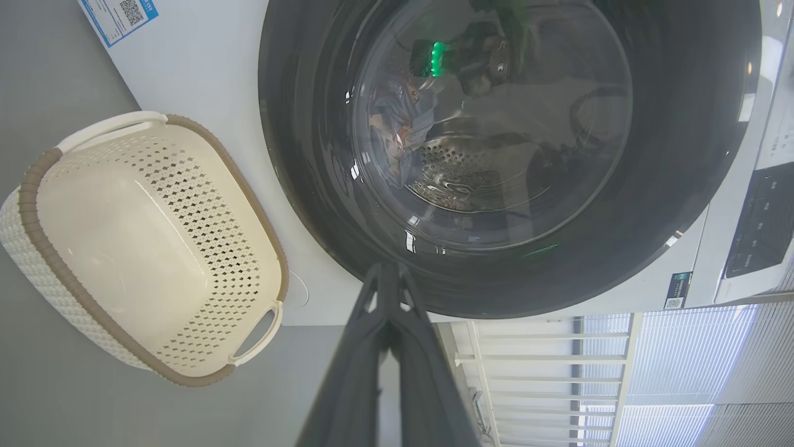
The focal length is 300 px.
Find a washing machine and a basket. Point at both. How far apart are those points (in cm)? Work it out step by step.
Washing machine: at (530, 146), depth ~ 34.4 cm
Basket: at (139, 239), depth ~ 38.7 cm
Gap in the image plane ~ 50.2 cm
Depth gap = 38.7 - 34.4 = 4.3 cm
Total distance = sqrt(gap in the image plane**2 + depth gap**2) = sqrt(50.2**2 + 4.3**2) = 50.4 cm
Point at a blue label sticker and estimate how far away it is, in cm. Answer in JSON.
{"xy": [120, 16], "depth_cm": 33.9}
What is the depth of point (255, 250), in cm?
45.4
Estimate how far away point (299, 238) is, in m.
0.453
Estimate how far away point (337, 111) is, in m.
0.334
